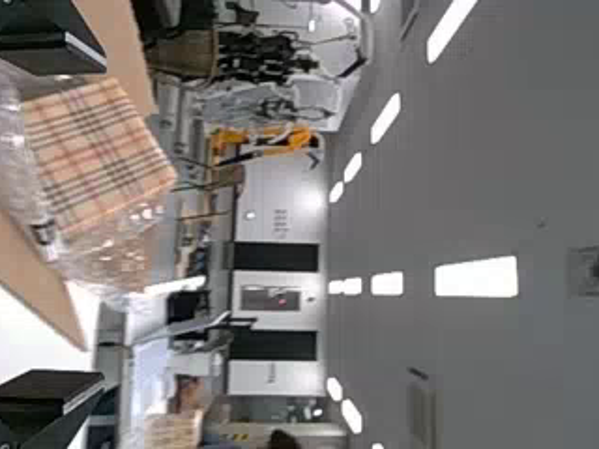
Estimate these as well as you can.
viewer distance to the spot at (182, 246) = 190.4 inches.
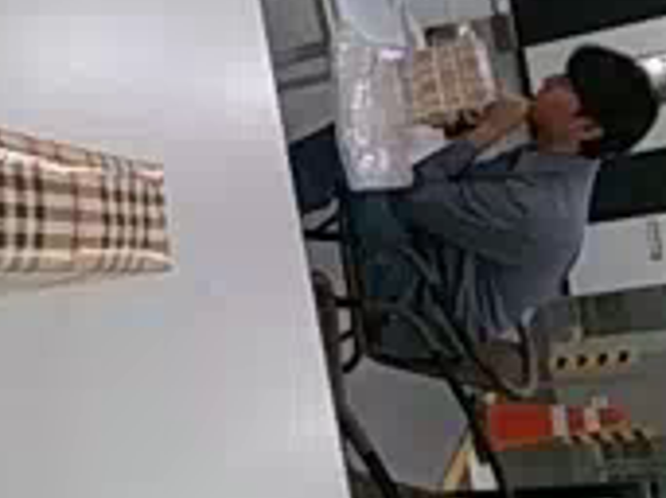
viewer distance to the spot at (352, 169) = 42.7 inches.
